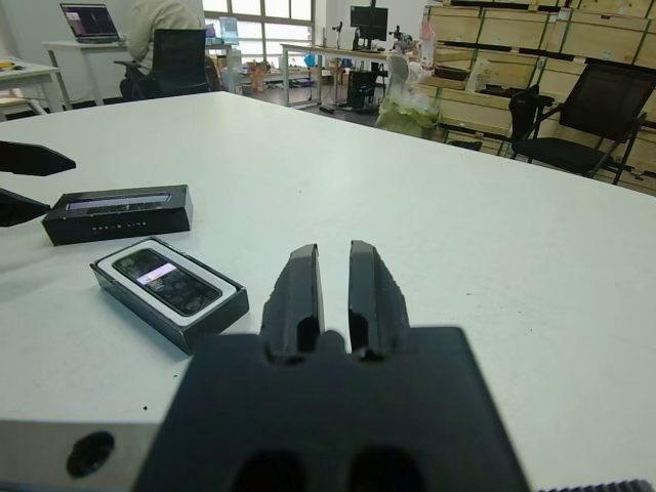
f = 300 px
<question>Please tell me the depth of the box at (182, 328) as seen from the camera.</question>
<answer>~17.5 centimeters</answer>
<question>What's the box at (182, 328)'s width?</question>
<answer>~5.2 centimeters</answer>
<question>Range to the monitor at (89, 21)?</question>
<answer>~210.7 centimeters</answer>
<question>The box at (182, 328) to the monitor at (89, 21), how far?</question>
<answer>~314.5 centimeters</answer>
